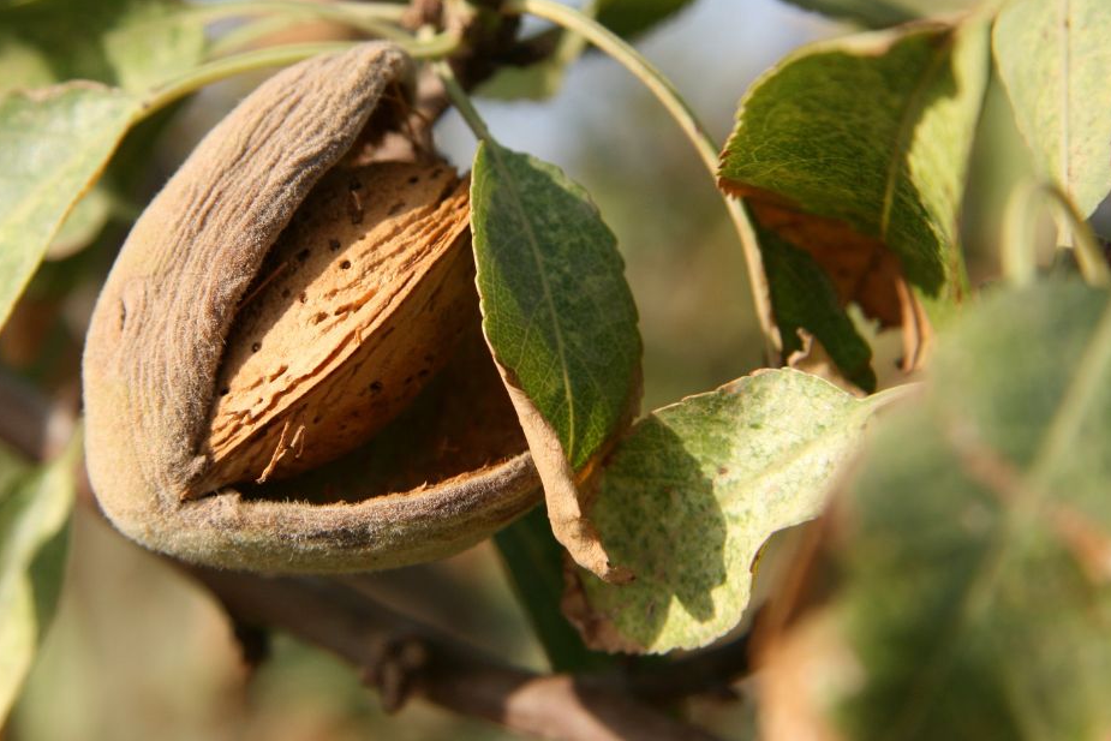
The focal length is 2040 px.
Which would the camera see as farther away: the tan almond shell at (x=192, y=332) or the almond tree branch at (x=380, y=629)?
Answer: almond tree branch
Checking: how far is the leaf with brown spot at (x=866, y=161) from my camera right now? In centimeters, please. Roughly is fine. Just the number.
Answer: 16
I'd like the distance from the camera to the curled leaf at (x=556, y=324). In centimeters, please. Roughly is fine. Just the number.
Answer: 15
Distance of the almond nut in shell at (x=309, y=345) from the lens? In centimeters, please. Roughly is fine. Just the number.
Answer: 15
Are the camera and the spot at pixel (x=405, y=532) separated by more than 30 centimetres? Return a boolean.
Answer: False
